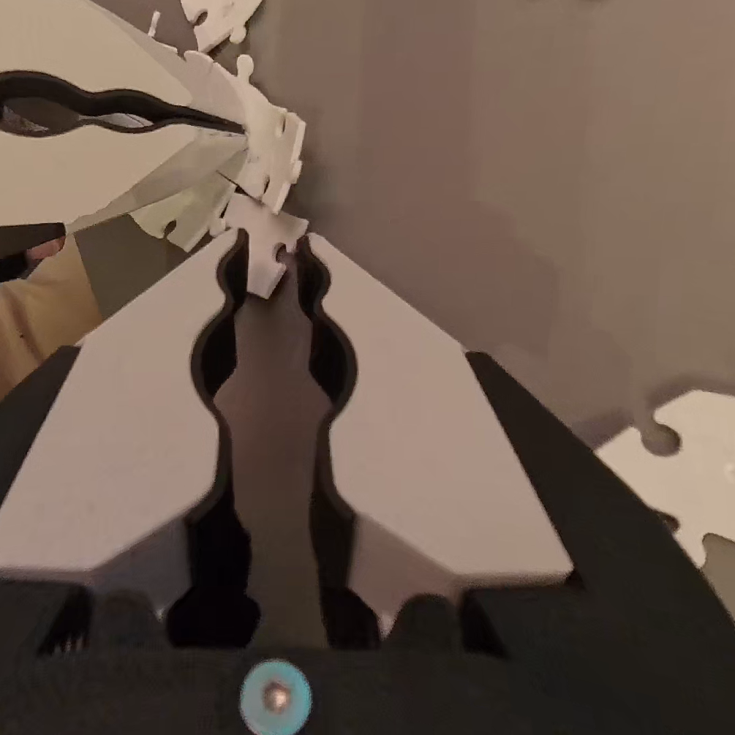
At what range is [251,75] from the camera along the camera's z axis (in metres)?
0.16

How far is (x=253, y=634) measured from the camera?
15.9cm

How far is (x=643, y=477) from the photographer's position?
11.5cm

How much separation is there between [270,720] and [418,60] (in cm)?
13.5

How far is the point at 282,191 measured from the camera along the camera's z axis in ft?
0.50

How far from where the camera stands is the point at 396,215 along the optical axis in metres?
0.14

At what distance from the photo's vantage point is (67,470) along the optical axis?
0.07 metres

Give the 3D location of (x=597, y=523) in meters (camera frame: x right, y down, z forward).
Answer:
(0.025, 0.017, 0.077)

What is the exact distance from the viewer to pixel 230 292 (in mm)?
114

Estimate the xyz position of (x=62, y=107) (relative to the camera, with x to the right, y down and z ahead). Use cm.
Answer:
(-8.4, -7.2, 14.3)

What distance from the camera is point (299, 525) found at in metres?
0.15

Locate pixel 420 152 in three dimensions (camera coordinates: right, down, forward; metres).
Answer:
(0.011, -0.052, 0.137)

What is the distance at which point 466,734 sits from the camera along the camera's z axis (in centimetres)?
5.4
